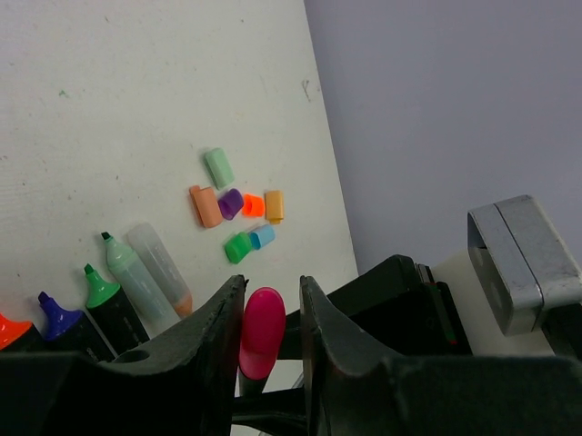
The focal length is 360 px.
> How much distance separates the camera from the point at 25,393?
About 3 cm
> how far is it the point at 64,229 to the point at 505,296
About 26 cm
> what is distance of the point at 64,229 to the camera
About 24 cm
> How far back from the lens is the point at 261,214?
About 46 cm
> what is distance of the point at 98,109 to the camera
About 28 cm
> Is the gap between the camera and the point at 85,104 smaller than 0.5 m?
Yes
